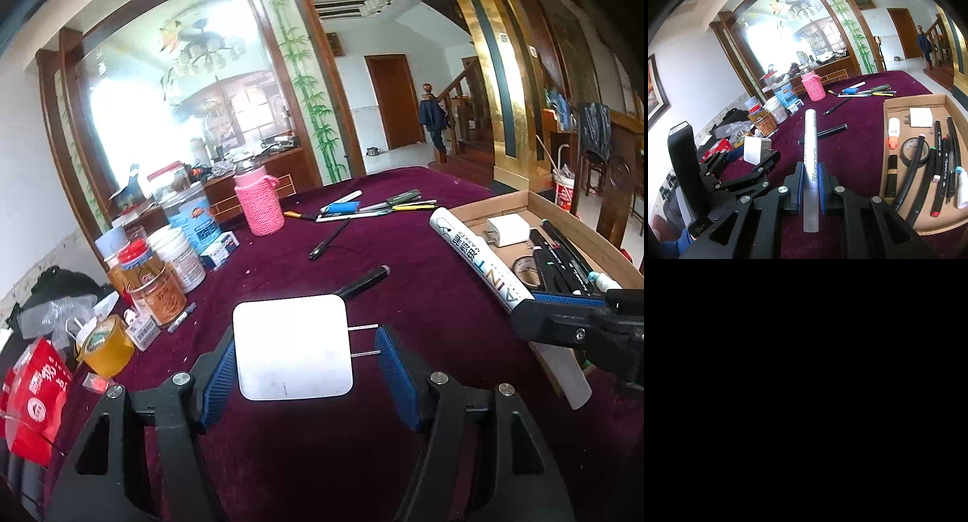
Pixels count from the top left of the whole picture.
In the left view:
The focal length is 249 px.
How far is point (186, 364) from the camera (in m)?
0.266
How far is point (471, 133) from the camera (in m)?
2.491
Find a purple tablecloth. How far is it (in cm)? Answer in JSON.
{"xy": [423, 281], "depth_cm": 28.0}
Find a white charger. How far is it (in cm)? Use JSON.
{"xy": [293, 347], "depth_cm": 9.6}
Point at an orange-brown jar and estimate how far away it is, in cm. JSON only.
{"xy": [155, 283], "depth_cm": 32.1}
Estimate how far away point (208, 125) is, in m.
1.127
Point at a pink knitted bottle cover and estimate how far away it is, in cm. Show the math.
Pixel: (260, 207)
Edge pixels: (245, 213), (279, 200)
Span in the image = √((279 − 245)² + (213 − 200)²) = 36 px
Actual span ≈ 7.6 cm
Depth = focal length × actual span / span in the image = 249 × 7.6 / 36 = 52.6 cm
